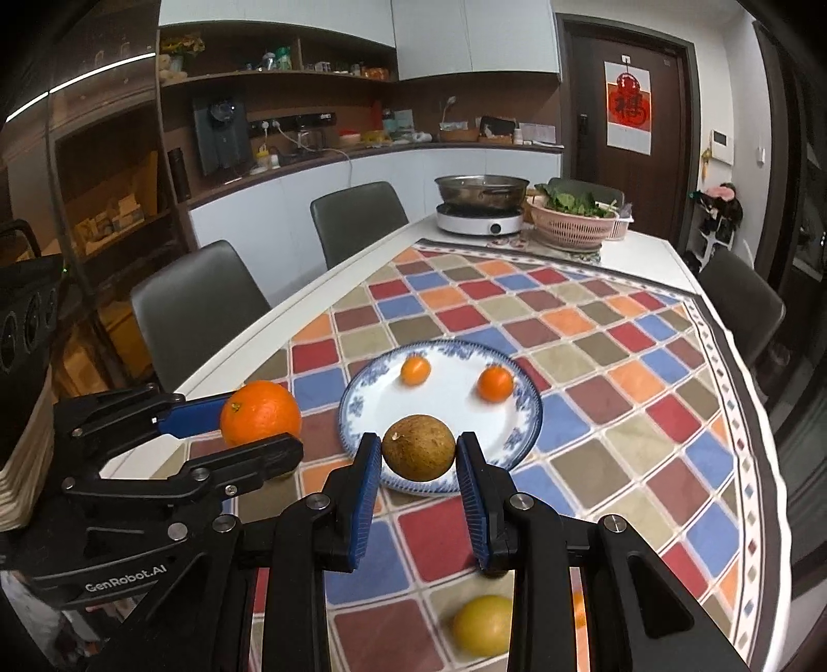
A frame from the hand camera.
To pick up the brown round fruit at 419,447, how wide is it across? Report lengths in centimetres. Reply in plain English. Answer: The brown round fruit at 419,447 measures 2.6 cm across.
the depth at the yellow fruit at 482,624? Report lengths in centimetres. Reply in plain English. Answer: In camera coordinates, the yellow fruit at 482,624 has a depth of 14.1 cm.
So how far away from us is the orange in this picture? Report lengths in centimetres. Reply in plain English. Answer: The orange is at a depth of 12.2 cm.
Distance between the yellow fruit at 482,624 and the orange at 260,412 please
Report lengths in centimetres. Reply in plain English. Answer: The segment joining the yellow fruit at 482,624 and the orange has a length of 17.7 cm.
